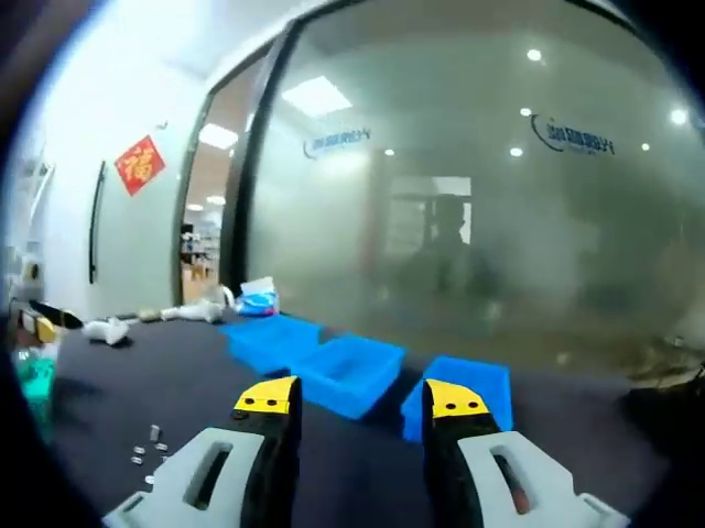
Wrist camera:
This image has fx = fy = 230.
**Question:** What's farther from the viewpoint: the surface at [236, 160] or the surface at [219, 327]?
**Answer:** the surface at [236, 160]

**Question:** What's farther from the viewpoint: the surface at [412, 174] or the surface at [250, 268]?
**Answer:** the surface at [250, 268]

**Question:** Find the distance between the surface at [412, 237] and the camera. Round it.
**Answer:** 20 inches

**Question:** please estimate depth for the surface at [259, 326]
Round it.
**Answer:** 18 inches

**Question:** Estimate depth: the surface at [456, 112]. Round it.
**Answer:** 17 inches

